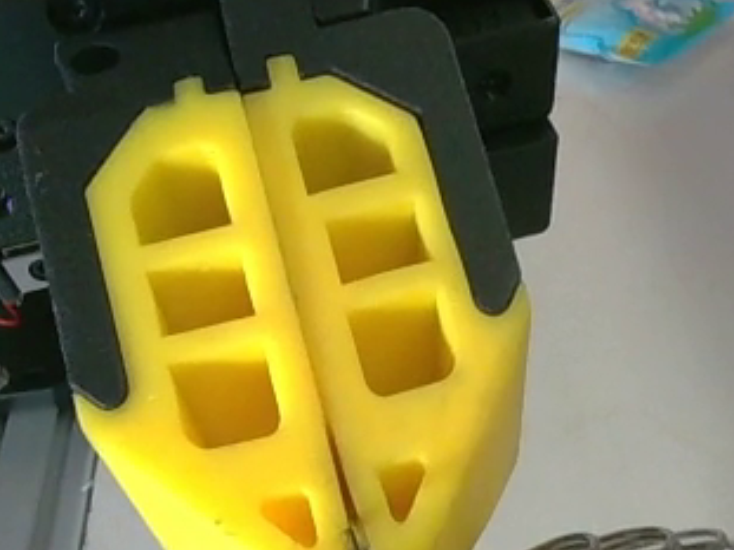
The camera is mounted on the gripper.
depth of the surface at (527, 50)
Answer in cm. Around 14.9cm.
depth of the surface at (709, 492)
Answer in cm. Around 31.6cm.
depth of the surface at (529, 102)
Answer in cm. Around 15.6cm.
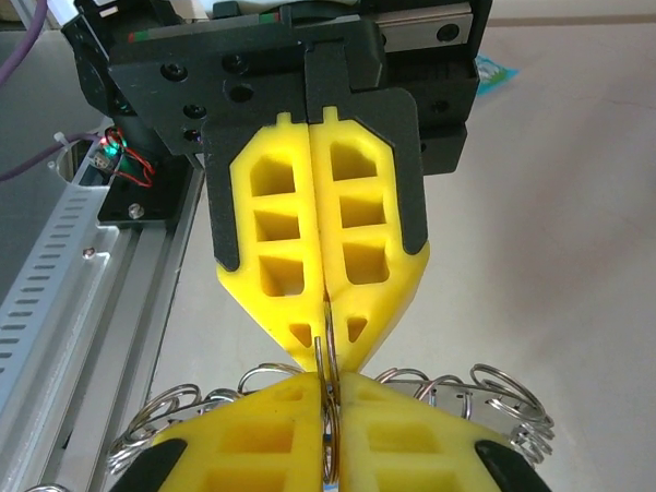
depth of the surface at (8, 170)
Answer in cm. Around 42.3cm.
depth of the surface at (72, 297)
Answer in cm. Around 32.6cm.
depth of the surface at (230, 91)
Answer in cm. Around 11.3cm.
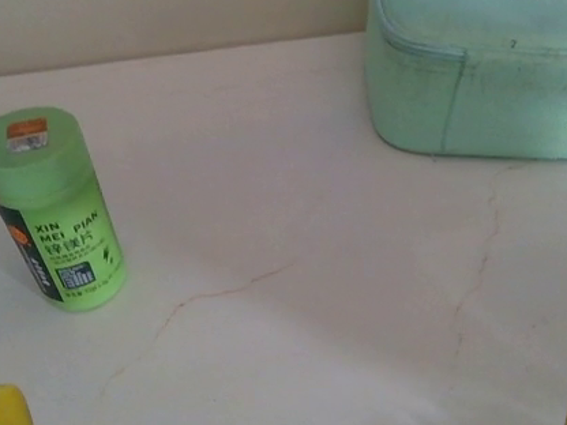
depth of the surface at (166, 32)
Answer in cm. Around 53.7cm.
depth of the surface at (434, 392)
Answer in cm. Around 27.1cm.
depth of the surface at (270, 19)
Answer in cm. Around 55.4cm.
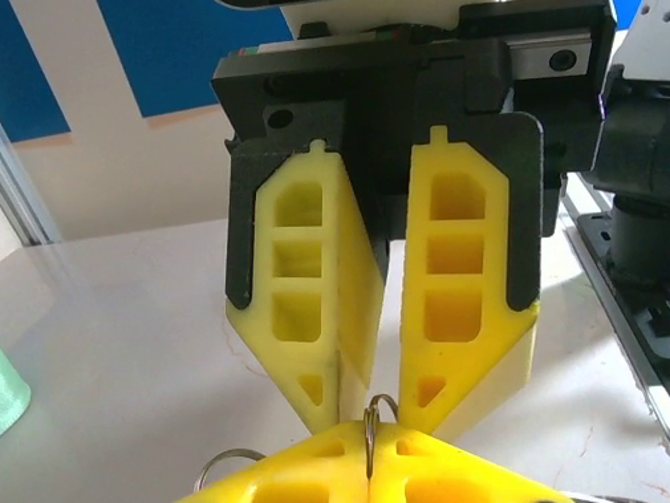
depth of the surface at (575, 271)
Answer in cm. Around 41.4cm.
depth of the surface at (364, 345)
Answer in cm. Around 12.4cm.
depth of the surface at (487, 279)
Answer in cm. Around 9.7cm.
